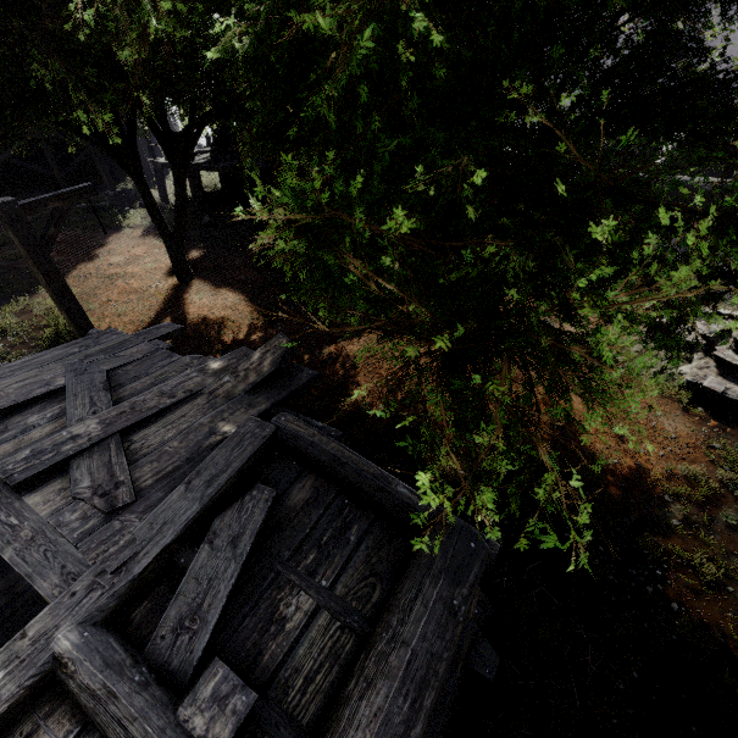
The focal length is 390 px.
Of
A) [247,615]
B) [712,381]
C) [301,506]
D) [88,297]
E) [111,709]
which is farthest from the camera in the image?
[88,297]

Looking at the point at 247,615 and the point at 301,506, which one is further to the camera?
the point at 301,506

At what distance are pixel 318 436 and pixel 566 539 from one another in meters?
5.32

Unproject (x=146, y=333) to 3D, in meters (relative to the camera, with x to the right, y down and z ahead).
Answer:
(-3.83, -0.60, 6.65)

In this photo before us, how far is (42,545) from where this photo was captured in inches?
125

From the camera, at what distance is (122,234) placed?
17.4m

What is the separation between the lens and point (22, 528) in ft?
10.9

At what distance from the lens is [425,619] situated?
2.65 metres

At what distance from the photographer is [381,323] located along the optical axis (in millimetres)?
2040

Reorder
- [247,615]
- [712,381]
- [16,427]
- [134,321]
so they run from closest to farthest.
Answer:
1. [247,615]
2. [16,427]
3. [712,381]
4. [134,321]

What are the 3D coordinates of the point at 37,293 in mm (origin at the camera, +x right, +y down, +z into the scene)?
(-11633, -2636, 13491)

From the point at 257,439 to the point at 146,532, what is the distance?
119cm

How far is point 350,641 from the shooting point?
2926mm

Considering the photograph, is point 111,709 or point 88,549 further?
point 88,549

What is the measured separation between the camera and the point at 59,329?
1132 cm

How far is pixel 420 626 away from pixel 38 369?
6121mm

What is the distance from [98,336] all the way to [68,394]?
200 centimetres

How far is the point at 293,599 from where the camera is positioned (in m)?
3.07

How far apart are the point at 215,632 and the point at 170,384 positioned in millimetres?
3211

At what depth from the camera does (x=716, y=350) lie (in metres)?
9.73

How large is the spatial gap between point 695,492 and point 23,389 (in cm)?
1108

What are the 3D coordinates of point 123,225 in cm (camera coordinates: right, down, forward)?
(-1135, -663, 1792)
